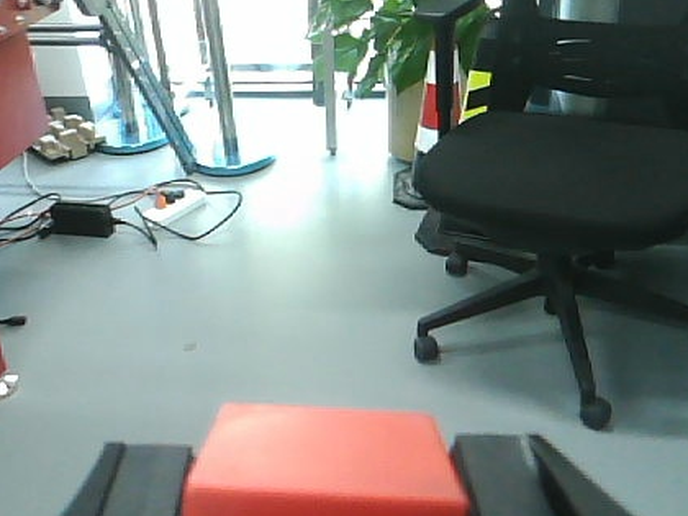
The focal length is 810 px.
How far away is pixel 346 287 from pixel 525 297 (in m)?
0.463

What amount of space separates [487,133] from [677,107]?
1.289ft

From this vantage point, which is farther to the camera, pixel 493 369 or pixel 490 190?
pixel 493 369

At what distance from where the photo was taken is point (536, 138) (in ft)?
5.359

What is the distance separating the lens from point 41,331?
190.1 cm

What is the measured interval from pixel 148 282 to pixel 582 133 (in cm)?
111.4

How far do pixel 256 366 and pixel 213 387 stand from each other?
11.0 cm

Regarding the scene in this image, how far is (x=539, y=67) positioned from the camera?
5.800 ft

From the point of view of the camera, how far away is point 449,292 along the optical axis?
6.481ft

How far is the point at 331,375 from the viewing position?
5.592 feet

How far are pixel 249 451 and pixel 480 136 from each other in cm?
160.4

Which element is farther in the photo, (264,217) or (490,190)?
(264,217)

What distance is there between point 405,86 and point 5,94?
1.088 metres

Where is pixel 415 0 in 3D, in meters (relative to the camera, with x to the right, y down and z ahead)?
(0.210, -0.766, 2.426)

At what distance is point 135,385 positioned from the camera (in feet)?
5.585

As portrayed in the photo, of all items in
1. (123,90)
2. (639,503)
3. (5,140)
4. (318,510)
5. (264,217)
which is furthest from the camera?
(123,90)

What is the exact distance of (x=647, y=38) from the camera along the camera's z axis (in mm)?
1674

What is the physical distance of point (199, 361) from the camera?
1.766 metres

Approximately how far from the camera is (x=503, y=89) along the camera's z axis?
180.3 centimetres

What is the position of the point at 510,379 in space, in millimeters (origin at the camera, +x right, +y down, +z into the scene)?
(342, 250, 1679)

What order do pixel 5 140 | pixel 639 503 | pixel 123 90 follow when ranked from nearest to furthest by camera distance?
pixel 639 503
pixel 5 140
pixel 123 90

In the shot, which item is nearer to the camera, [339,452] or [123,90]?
[339,452]

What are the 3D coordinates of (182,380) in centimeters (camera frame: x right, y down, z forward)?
(-34.6, 26.3, 171.2)
